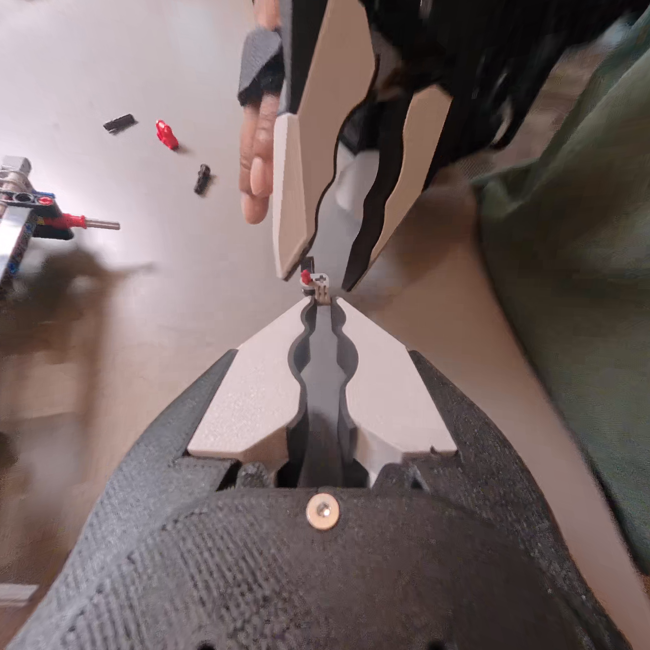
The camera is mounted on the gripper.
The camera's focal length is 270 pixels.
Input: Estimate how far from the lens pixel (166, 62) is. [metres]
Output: Around 0.255m
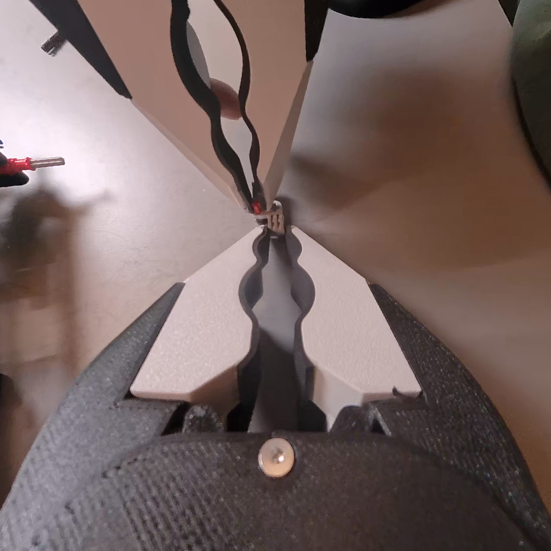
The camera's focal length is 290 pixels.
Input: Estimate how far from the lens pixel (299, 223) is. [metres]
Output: Around 0.156m
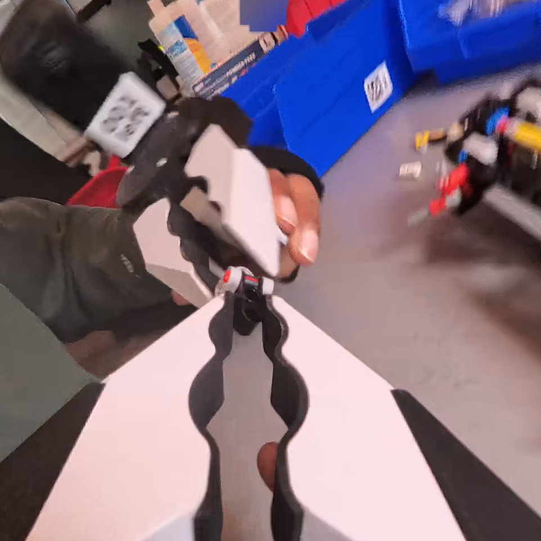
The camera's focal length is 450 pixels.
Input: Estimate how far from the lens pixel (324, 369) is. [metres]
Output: Around 0.098m
